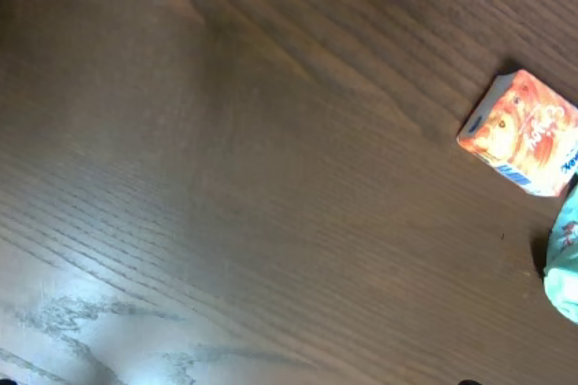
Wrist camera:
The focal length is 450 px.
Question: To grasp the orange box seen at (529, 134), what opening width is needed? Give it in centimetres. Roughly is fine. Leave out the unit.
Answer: 8

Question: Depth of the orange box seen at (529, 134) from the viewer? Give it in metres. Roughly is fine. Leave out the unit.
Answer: 0.28

